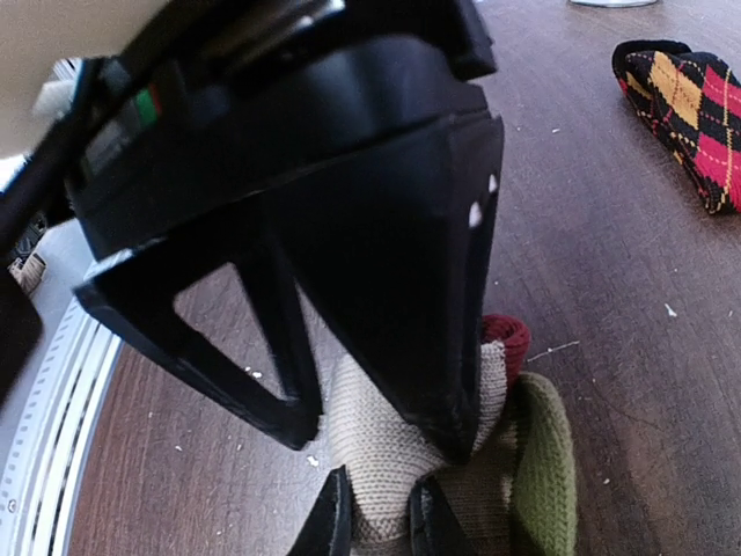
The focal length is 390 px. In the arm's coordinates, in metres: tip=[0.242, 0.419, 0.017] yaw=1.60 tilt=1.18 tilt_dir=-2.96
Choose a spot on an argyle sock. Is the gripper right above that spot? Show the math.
Argyle sock: at (683, 92)
Going straight down, the gripper lands at: (382, 485)
Offset right in the picture ≈ 0.167 m
Offset up in the picture ≈ 0.140 m
Picture right, in the arm's axes = (cos(yaw), sin(yaw)) = (cos(1.60), sin(1.60)) = (-0.029, 1.000)
Picture up, in the arm's axes = (-sin(yaw), cos(yaw)) = (-1.000, -0.029)
Move = offset right × picture right + offset up × picture up = 0.167 × (-0.029, 1.000) + 0.140 × (-1.000, -0.029) = (-0.145, 0.163) m
New position = tip + move = (0.242, 0.419) + (-0.145, 0.163) = (0.097, 0.582) m
Distance to move = √((-0.145)² + 0.163²) = 0.218 m
Lined up (within 0.02 m)? 0.218 ≥ 0.02, so no
